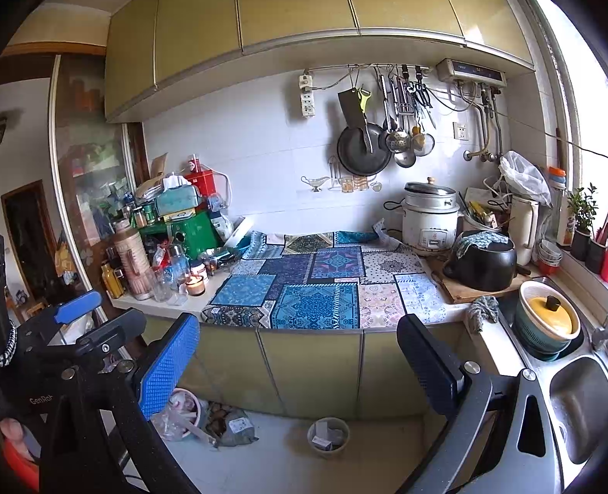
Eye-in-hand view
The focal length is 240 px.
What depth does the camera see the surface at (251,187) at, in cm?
106.0

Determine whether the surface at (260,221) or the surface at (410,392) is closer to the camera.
surface at (410,392)

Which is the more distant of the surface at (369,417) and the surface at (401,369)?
surface at (369,417)

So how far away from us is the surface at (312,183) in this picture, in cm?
101.5

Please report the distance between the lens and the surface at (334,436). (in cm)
74.3

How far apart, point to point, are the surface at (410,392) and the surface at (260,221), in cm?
99.8

